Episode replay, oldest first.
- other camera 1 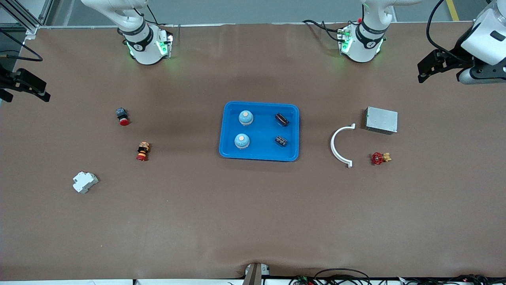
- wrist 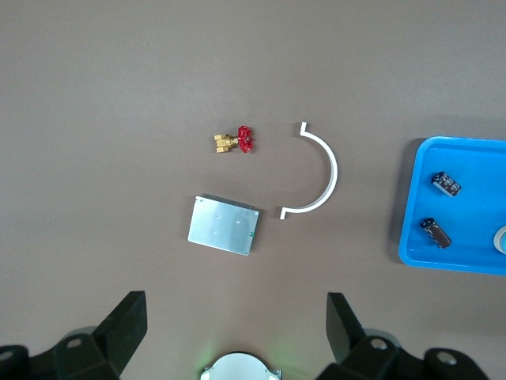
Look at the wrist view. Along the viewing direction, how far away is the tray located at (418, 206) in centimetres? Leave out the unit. 62.0
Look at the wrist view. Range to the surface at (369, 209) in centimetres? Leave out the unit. 63.2
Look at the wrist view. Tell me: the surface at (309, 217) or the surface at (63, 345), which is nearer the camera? surface at (63, 345)
